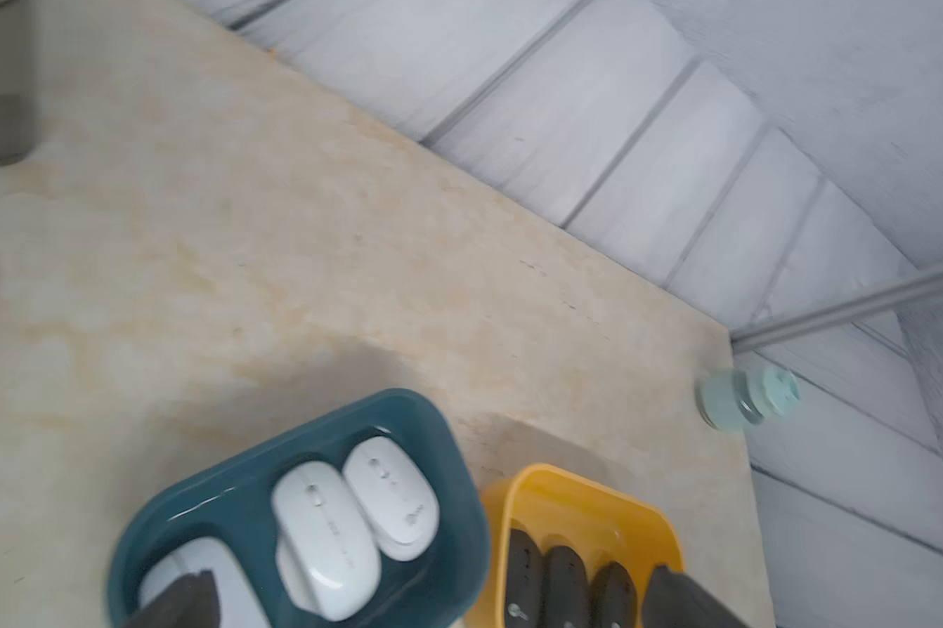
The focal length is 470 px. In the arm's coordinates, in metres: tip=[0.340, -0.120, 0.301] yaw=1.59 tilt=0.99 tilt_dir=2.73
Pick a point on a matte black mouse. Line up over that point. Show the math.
Matte black mouse: pixel (525, 558)
Spot straight below the gripper: (188, 540)
Error right in the image ≈ 0.286 m
Error up in the image ≈ -0.019 m
Image right, in the arm's axes = (cos(yaw), sin(yaw)) = (cos(1.59), sin(1.59)) = (-0.019, 1.000)
Image up, in the arm's axes = (-sin(yaw), cos(yaw)) = (-1.000, -0.019)
Move = error right * image right + error up * image up = 0.286 * (-0.019, 1.000) + (-0.019) * (-1.000, -0.019) = (0.014, 0.286) m
Target = tip + move = (0.340, -0.120) + (0.014, 0.286) = (0.354, 0.166) m
Length of the move = sqrt(0.014^2 + 0.286^2) = 0.286 m
Already lined up (within 0.02 m)? 0.286 >= 0.02, so no
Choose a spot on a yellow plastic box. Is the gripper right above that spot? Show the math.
Yellow plastic box: pixel (549, 502)
Spot straight below the gripper: (188, 540)
Error right in the image ≈ 0.342 m
Error up in the image ≈ 0.027 m
Image right, in the arm's axes = (cos(yaw), sin(yaw)) = (cos(1.59), sin(1.59)) = (-0.019, 1.000)
Image up, in the arm's axes = (-sin(yaw), cos(yaw)) = (-1.000, -0.019)
Move = error right * image right + error up * image up = 0.342 * (-0.019, 1.000) + 0.027 * (-1.000, -0.019) = (-0.033, 0.341) m
Target = tip + move = (0.340, -0.120) + (-0.033, 0.341) = (0.307, 0.221) m
Length of the move = sqrt((-0.033)^2 + 0.341^2) = 0.343 m
Lined up (within 0.02 m)? 0.343 >= 0.02, so no
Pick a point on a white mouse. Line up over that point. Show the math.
White mouse: pixel (329, 564)
Spot straight below the gripper: (188, 540)
Error right in the image ≈ 0.091 m
Error up in the image ≈ -0.016 m
Image right, in the arm's axes = (cos(yaw), sin(yaw)) = (cos(1.59), sin(1.59)) = (-0.019, 1.000)
Image up, in the arm's axes = (-sin(yaw), cos(yaw)) = (-1.000, -0.019)
Move = error right * image right + error up * image up = 0.091 * (-0.019, 1.000) + (-0.016) * (-1.000, -0.019) = (0.014, 0.091) m
Target = tip + move = (0.340, -0.120) + (0.014, 0.091) = (0.354, -0.029) m
Length of the move = sqrt(0.014^2 + 0.091^2) = 0.092 m
Already lined up (within 0.02 m)? 0.092 >= 0.02, so no
